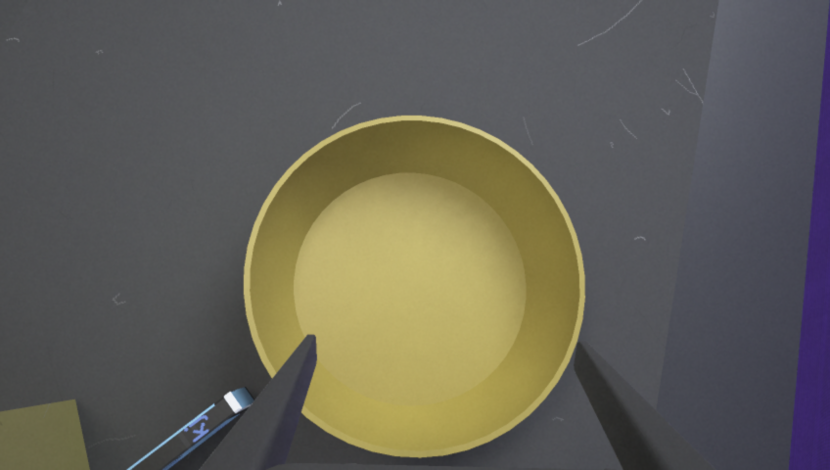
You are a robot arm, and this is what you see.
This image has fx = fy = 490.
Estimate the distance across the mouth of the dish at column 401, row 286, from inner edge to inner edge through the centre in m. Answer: 0.14
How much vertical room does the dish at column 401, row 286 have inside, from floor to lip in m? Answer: 0.03
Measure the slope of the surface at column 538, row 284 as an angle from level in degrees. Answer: 60
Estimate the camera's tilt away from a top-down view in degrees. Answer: 15
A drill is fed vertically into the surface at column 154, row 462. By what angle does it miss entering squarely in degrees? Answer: 0
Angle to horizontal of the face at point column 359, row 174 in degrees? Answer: 59
